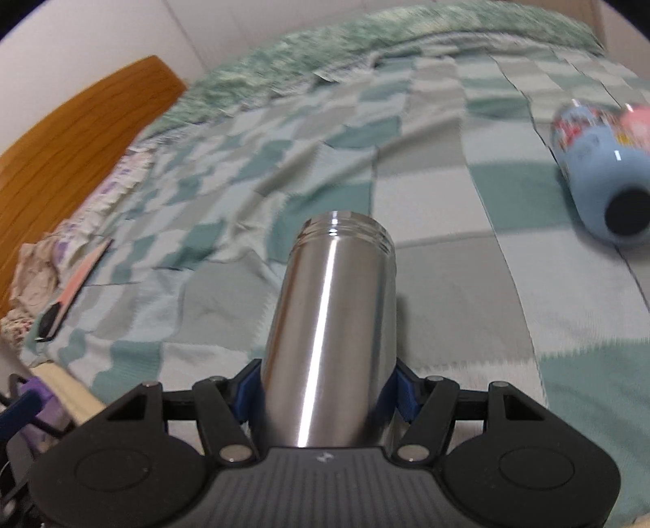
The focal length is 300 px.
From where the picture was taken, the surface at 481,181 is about 24 cm away.
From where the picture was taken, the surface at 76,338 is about 35 cm away.
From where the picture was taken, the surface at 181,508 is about 4 cm away.
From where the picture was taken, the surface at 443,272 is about 20 cm away.
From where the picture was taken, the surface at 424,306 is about 19 cm away.
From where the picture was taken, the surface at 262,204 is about 33 cm away.
